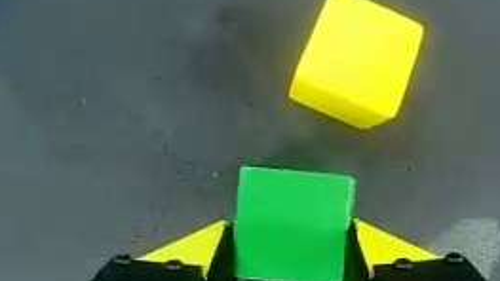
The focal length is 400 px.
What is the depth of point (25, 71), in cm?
12.8
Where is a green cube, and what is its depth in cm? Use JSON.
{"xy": [295, 223], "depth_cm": 9.9}
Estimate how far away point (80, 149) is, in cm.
12.3
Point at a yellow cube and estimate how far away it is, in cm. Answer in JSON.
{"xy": [358, 59], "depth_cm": 10.7}
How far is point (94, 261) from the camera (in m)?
0.115
